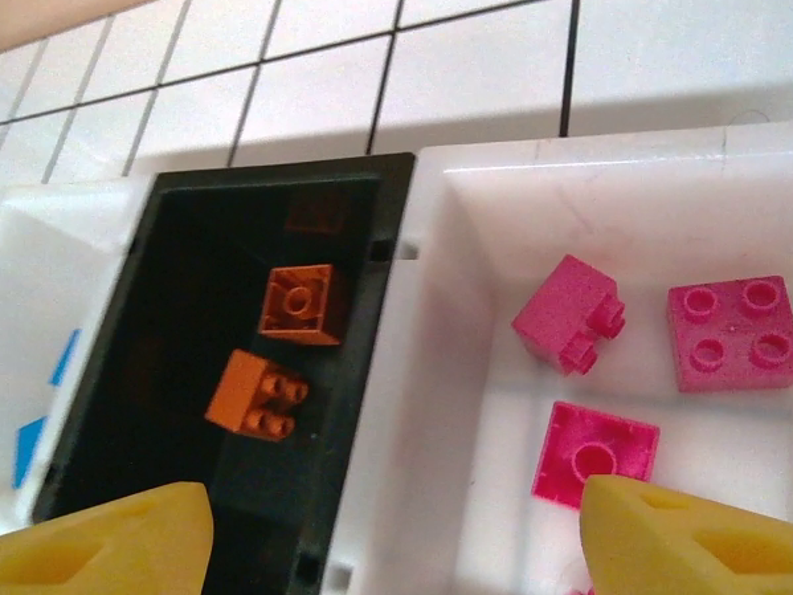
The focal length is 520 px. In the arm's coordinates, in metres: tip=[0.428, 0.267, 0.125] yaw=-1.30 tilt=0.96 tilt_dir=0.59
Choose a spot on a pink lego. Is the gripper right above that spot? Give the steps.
Pink lego: pixel (732, 329)
Spot straight below the gripper: (521, 527)
Offset right in the picture ~ 0.076 m
Offset up in the picture ~ 0.054 m
Picture right, in the arm's axes = (cos(yaw), sin(yaw)) = (cos(-1.30), sin(-1.30)) = (0.267, -0.964)
Picture up, in the arm's axes = (-sin(yaw), cos(yaw)) = (0.964, 0.267)
Move = offset right * picture right + offset up * picture up = 0.076 * (0.267, -0.964) + 0.054 * (0.964, 0.267) = (0.072, -0.059) m
Goal = tip + move = (0.428, 0.267) + (0.072, -0.059) = (0.500, 0.208) m
Distance to move = sqrt(0.072**2 + (-0.059)**2) = 0.093 m
Lined up (within 0.02 m)? 0.093 >= 0.02, so no
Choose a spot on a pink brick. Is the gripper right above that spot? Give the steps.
Pink brick: pixel (588, 441)
Spot straight below the gripper: (521, 527)
Offset right in the picture ~ 0.029 m
Offset up in the picture ~ 0.024 m
Picture right, in the arm's axes = (cos(yaw), sin(yaw)) = (cos(-1.30), sin(-1.30)) = (0.267, -0.964)
Picture up, in the arm's axes = (-sin(yaw), cos(yaw)) = (0.964, 0.267)
Move = offset right * picture right + offset up * picture up = 0.029 * (0.267, -0.964) + 0.024 * (0.964, 0.267) = (0.031, -0.022) m
Goal = tip + move = (0.428, 0.267) + (0.031, -0.022) = (0.459, 0.245) m
Distance to move = sqrt(0.031**2 + (-0.022)**2) = 0.038 m
Lined up (within 0.02 m)? 0.038 >= 0.02, so no
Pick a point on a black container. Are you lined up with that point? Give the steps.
Black container: pixel (212, 236)
Spot straight below the gripper: (521, 527)
Offset right in the picture ~ -0.110 m
Offset up in the picture ~ 0.122 m
Picture right, in the arm's axes = (cos(yaw), sin(yaw)) = (cos(-1.30), sin(-1.30)) = (0.267, -0.964)
Picture up, in the arm's axes = (-sin(yaw), cos(yaw)) = (0.964, 0.267)
Move = offset right * picture right + offset up * picture up = -0.110 * (0.267, -0.964) + 0.122 * (0.964, 0.267) = (0.088, 0.139) m
Goal = tip + move = (0.428, 0.267) + (0.088, 0.139) = (0.516, 0.406) m
Distance to move = sqrt(0.088**2 + 0.139**2) = 0.165 m
Lined up (within 0.02 m)? 0.165 >= 0.02, so no
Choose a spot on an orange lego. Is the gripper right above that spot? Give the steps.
Orange lego: pixel (256, 394)
Spot straight below the gripper: (521, 527)
Offset right in the picture ~ -0.095 m
Offset up in the picture ~ 0.053 m
Picture right, in the arm's axes = (cos(yaw), sin(yaw)) = (cos(-1.30), sin(-1.30)) = (0.267, -0.964)
Picture up, in the arm's axes = (-sin(yaw), cos(yaw)) = (0.964, 0.267)
Move = offset right * picture right + offset up * picture up = -0.095 * (0.267, -0.964) + 0.053 * (0.964, 0.267) = (0.026, 0.106) m
Goal = tip + move = (0.428, 0.267) + (0.026, 0.106) = (0.454, 0.373) m
Distance to move = sqrt(0.026**2 + 0.106**2) = 0.109 m
Lined up (within 0.02 m)? 0.109 >= 0.02, so no
